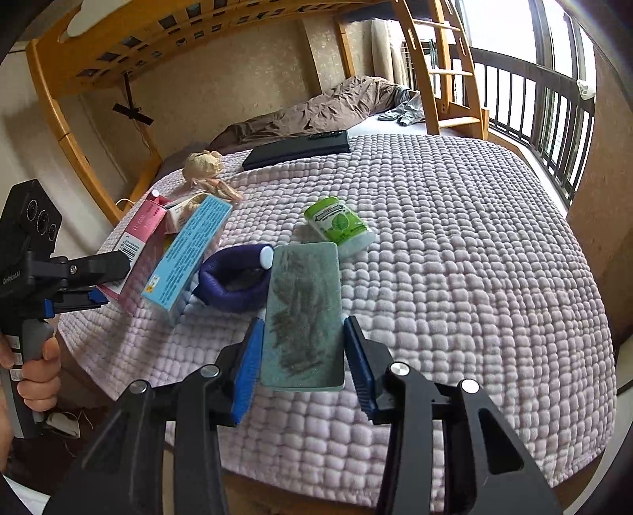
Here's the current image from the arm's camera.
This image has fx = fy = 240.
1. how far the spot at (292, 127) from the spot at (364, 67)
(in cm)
128.2 cm
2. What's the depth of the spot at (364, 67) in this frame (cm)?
177.8 cm
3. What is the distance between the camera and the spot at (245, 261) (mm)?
175 mm
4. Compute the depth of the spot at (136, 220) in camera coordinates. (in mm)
130 mm
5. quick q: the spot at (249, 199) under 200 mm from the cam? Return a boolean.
false
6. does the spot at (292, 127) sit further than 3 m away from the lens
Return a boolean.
false
